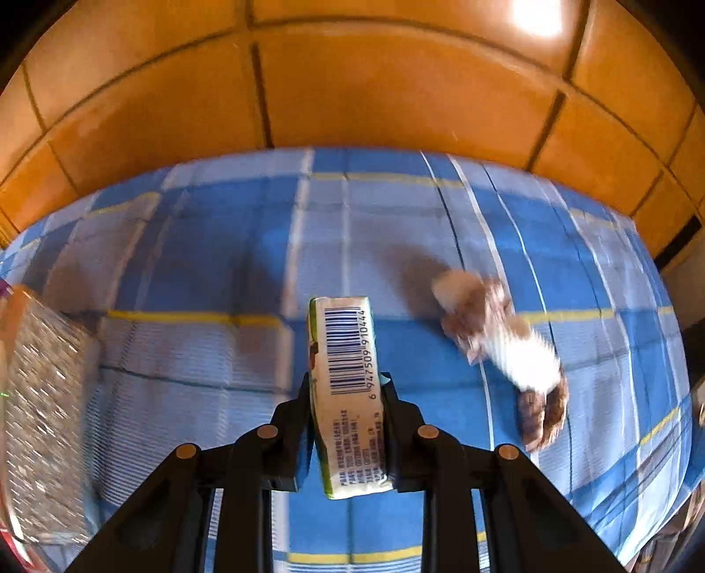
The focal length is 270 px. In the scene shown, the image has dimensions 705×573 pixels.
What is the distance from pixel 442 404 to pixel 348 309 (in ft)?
0.32

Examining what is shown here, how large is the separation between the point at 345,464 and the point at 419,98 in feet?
1.14

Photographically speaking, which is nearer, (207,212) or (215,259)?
(215,259)

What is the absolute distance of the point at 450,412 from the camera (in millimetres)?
154

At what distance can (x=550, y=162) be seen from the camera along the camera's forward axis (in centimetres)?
28.5

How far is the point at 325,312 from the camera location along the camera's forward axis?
0.11 metres

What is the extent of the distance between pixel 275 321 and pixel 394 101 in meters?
0.28

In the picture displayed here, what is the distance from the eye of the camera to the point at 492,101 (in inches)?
8.86

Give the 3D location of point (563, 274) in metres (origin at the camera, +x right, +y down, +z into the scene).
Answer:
(0.219, -0.033, 0.208)

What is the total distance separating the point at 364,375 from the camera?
9.6 centimetres

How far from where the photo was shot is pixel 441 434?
74 mm

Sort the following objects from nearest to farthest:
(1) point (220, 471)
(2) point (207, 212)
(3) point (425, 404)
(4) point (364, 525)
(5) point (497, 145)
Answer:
(1) point (220, 471), (4) point (364, 525), (3) point (425, 404), (2) point (207, 212), (5) point (497, 145)

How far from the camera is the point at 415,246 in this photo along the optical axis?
8.31 inches

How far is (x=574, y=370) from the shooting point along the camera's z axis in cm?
16.4

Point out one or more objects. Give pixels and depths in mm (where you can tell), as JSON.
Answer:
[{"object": "wall", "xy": [375, 75], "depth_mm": 215}, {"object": "silver box", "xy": [40, 397]}]

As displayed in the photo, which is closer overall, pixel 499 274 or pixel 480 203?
pixel 499 274

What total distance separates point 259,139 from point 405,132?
18.5cm

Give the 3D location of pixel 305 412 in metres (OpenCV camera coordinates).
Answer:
(-0.014, 0.037, 0.089)
